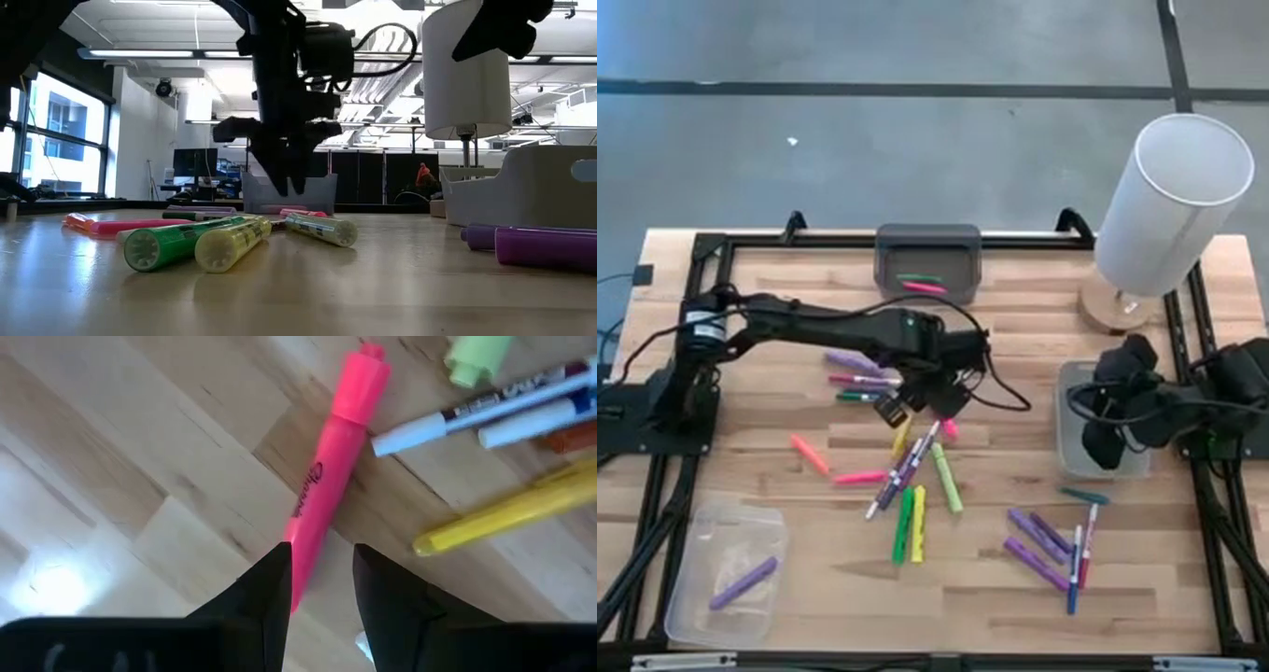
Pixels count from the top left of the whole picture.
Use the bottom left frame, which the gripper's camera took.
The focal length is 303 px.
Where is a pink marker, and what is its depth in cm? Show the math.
Pixel: (326, 476)
Edges: (310, 470), (347, 483)
Span in the image = √((347 − 310)² + (483 − 470)²) = 39 px
Real span ≈ 1.7 cm
Distance = focal length × real span ÷ span in the image = 303 × 1.7 ÷ 39 = 13.2 cm
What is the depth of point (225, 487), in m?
0.146
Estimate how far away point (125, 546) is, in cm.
16.4
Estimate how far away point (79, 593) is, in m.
0.178
